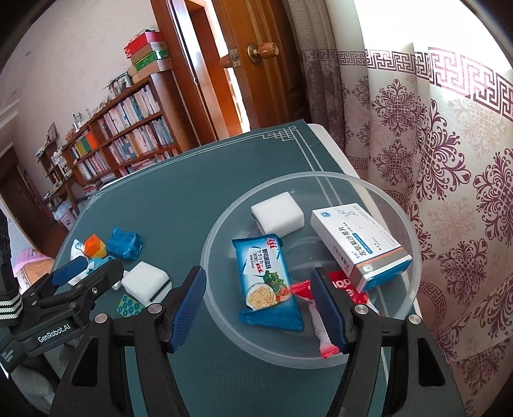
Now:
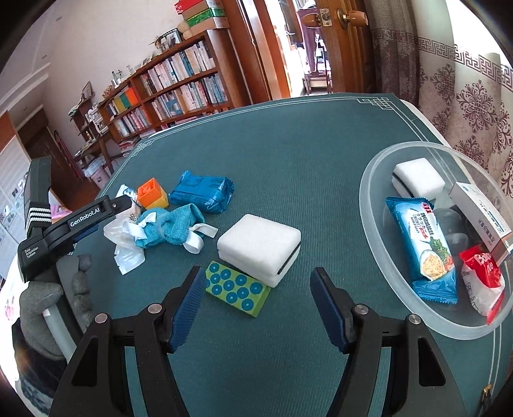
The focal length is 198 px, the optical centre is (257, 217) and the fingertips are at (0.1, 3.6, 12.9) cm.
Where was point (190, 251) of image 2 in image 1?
[114, 288]
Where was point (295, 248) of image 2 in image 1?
[163, 285]
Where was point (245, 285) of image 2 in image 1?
[138, 309]
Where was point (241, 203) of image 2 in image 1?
[149, 250]
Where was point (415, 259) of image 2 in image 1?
[241, 292]
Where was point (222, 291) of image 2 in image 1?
[127, 313]
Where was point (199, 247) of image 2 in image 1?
[117, 285]
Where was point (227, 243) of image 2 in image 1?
[125, 283]
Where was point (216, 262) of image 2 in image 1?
[126, 295]
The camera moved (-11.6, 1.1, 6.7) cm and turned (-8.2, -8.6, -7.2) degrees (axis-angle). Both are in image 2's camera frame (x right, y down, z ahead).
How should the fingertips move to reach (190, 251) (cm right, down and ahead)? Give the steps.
Match in image 1: (114, 288)
Lens distortion: too large to triangulate
Depth by eye: about 19.1 cm
Right of the camera: about -6.8 cm
Down from the camera: about 3.5 cm
From the fingertips = (right, down, depth) - fingertips = (-6.8, 3.5, 19.1) - (0.1, 3.6, 12.9) = (-6.9, -0.1, 6.2) cm
Would closing now pinch that exact spot? no
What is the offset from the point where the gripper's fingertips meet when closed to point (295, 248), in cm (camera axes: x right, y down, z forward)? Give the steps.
Match in image 1: (163, 285)
Lens distortion: too large to triangulate
Depth by eye: about 15.7 cm
Right of the camera: about 3.1 cm
Down from the camera: about 2.6 cm
From the fingertips = (right, down, depth) - fingertips = (3.1, 2.6, 15.7) - (0.1, 3.6, 12.9) = (3.0, -1.0, 2.8) cm
Would closing now pinch that exact spot? no
